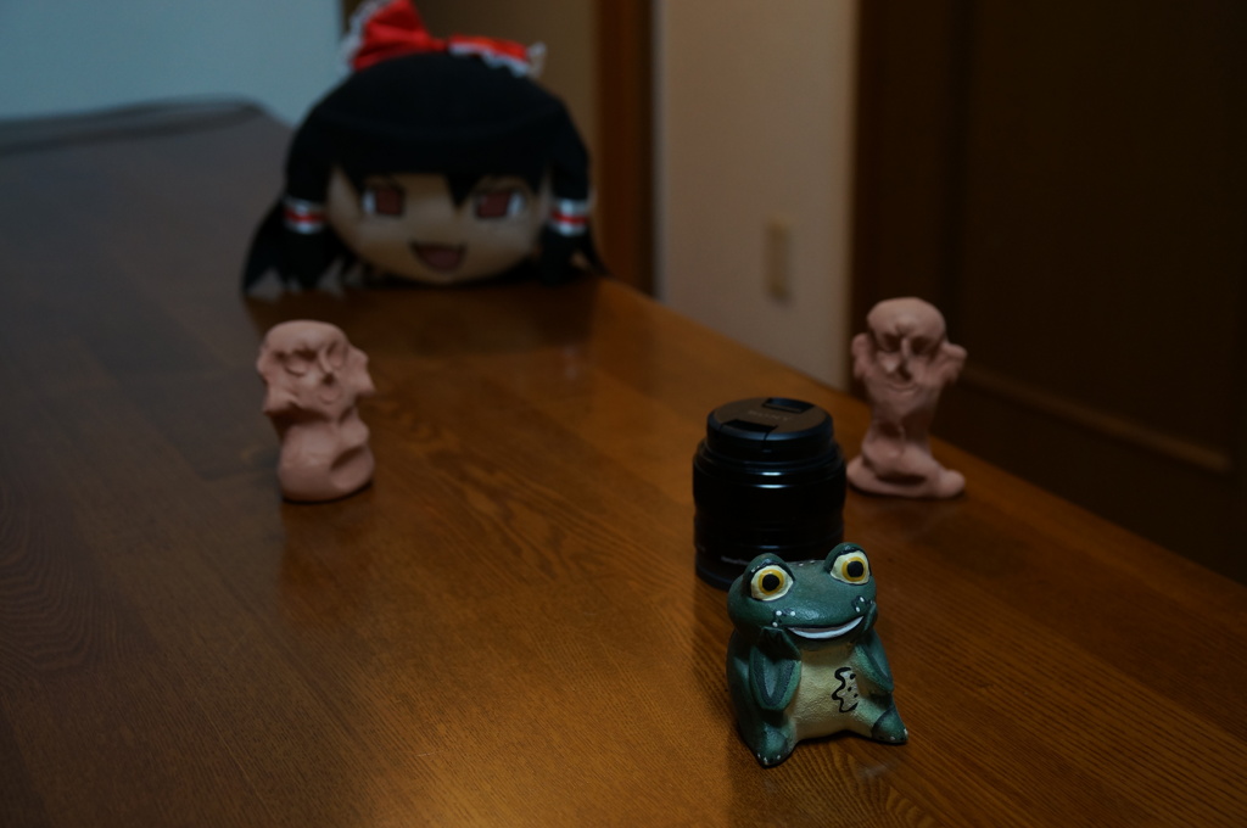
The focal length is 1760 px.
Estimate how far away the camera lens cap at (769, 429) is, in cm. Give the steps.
Opposite edges: (705, 432), (834, 431)
Physical size ≈ 5.3 cm
Size in the image = √((834 - 705)² + (432 - 431)²) = 129 px
Distance from the camera = focal length × physical size / size in the image = 1760 × 5.3 / 129 = 72.3 cm
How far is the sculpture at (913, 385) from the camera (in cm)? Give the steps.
Opposite edges: (906, 296), (905, 497)
Physical size ≈ 9.3 cm
Size in the image = √((906 - 905)² + (497 - 296)²) = 201 px
Distance from the camera = focal length × physical size / size in the image = 1760 × 9.3 / 201 = 81.4 cm
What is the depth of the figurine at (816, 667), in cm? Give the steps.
Opposite edges: (769, 553), (808, 739)
Physical size ≈ 6.5 cm
Size in the image = √((808 - 769)² + (739 - 553)²) = 190 px
Distance from the camera = focal length × physical size / size in the image = 1760 × 6.5 / 190 = 60.2 cm
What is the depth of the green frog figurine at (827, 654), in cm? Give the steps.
Opposite edges: (755, 558), (788, 755)
Physical size ≈ 6.9 cm
Size in the image = √((788 - 755)² + (755 - 558)²) = 200 px
Distance from the camera = focal length × physical size / size in the image = 1760 × 6.9 / 200 = 60.7 cm
